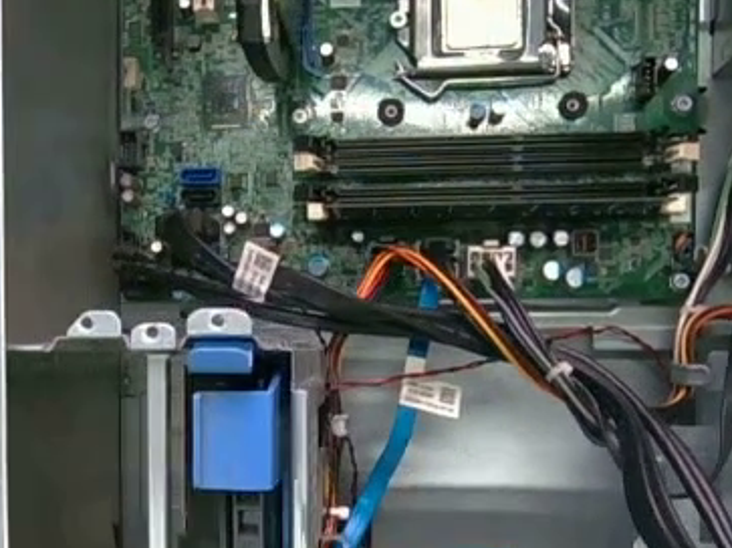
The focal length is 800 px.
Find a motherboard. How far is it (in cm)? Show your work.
Location: (446, 69)
Edge pixels: (122, 92), (700, 92)
Size in the image = 700 - 122 = 578 px
Real size ≈ 24.6 cm
Depth = focal length × real size / size in the image = 800 × 24.6 / 578 = 34.0 cm
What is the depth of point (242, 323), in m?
0.209
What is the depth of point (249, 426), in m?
0.213
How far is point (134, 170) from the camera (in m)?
0.353
